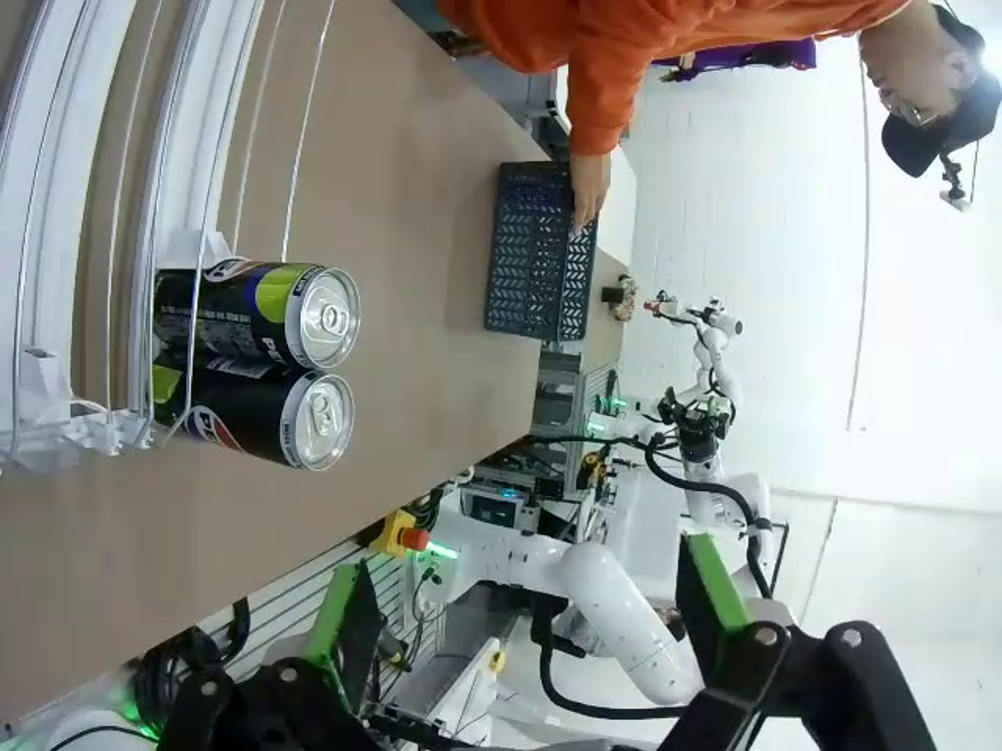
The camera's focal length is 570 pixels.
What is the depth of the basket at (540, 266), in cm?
90.2
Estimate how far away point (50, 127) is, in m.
0.223
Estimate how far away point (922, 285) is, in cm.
358.5
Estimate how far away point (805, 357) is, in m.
4.017
